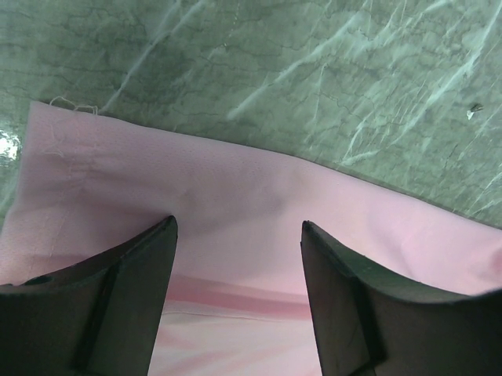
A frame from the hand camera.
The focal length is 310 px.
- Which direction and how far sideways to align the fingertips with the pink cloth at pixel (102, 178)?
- 56 millimeters to the left.
